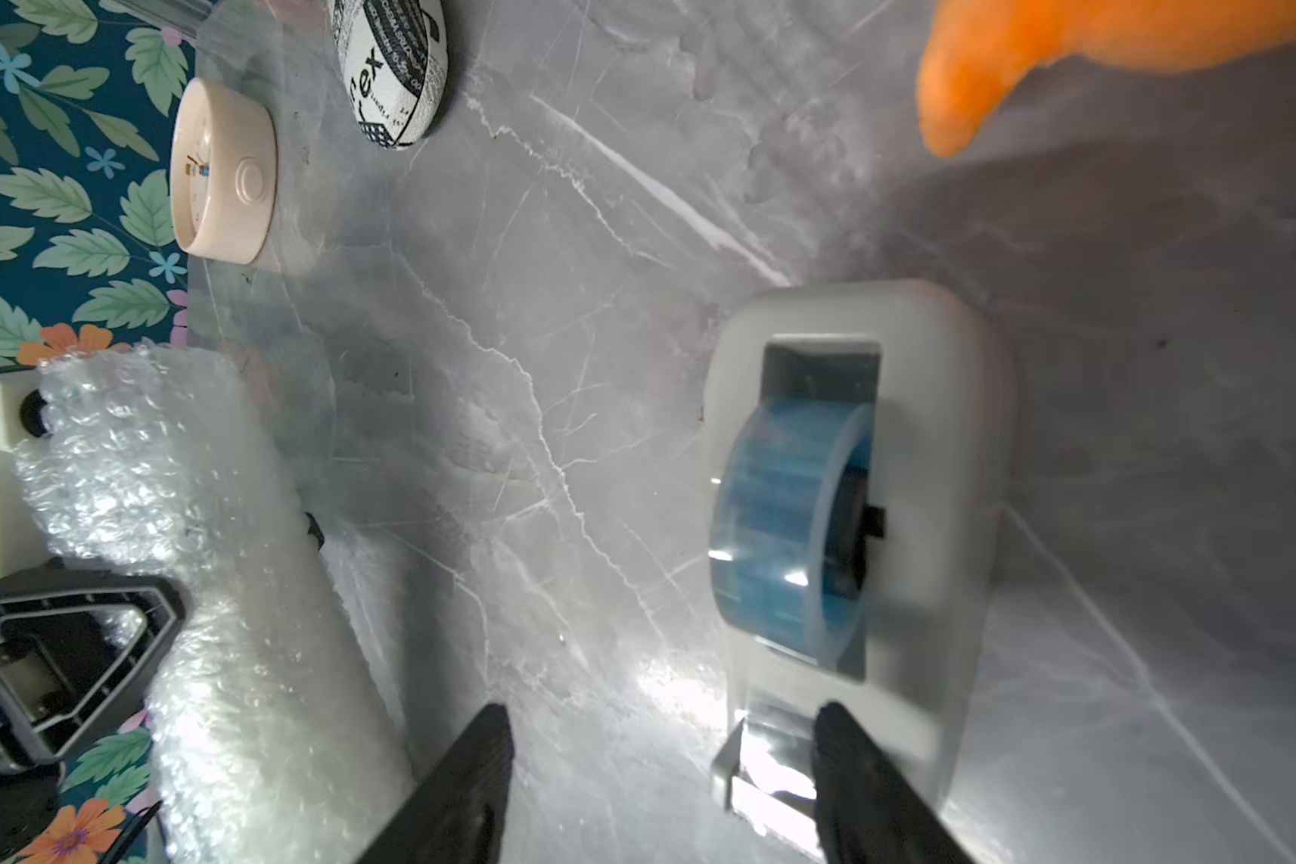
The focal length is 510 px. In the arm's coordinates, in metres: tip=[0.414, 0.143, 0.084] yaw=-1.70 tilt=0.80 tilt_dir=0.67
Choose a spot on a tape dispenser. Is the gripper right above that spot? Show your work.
Tape dispenser: at (918, 504)
Spot straight below the gripper: (738, 671)
Gap right in the picture ~ 0.043 m
Gap up in the picture ~ 0.041 m
Picture right, in the arm's axes = (cos(yaw), sin(yaw)) = (cos(-1.70), sin(-1.70)) = (-0.129, -0.992)
Picture up, in the arm's axes = (-sin(yaw), cos(yaw)) = (0.992, -0.129)
Move = gap right * picture right + gap up * picture up = 0.043 * (-0.129, -0.992) + 0.041 * (0.992, -0.129) = (0.035, -0.048) m
Target = tip + move = (0.414, 0.143) + (0.035, -0.048) = (0.449, 0.095) m
Length of the move = sqrt(0.035**2 + (-0.048)**2) = 0.059 m
Lined up (within 0.02 m)? 0.059 >= 0.02, so no
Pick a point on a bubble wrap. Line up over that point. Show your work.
Bubble wrap: at (250, 629)
Spot straight below the gripper: (738, 671)
Gap right in the picture ~ -0.182 m
Gap up in the picture ~ -0.012 m (as if seen from straight overhead; perspective puts the point's pixel above the landing spot)
Picture right, in the arm's axes = (cos(yaw), sin(yaw)) = (cos(-1.70), sin(-1.70)) = (-0.129, -0.992)
Picture up, in the arm's axes = (-sin(yaw), cos(yaw)) = (0.992, -0.129)
Move = gap right * picture right + gap up * picture up = -0.182 * (-0.129, -0.992) + (-0.012) * (0.992, -0.129) = (0.012, 0.182) m
Target = tip + move = (0.414, 0.143) + (0.012, 0.182) = (0.426, 0.325) m
Length of the move = sqrt(0.012**2 + 0.182**2) = 0.182 m
Lined up before the move (within 0.02 m)? 0.182 >= 0.02, so no
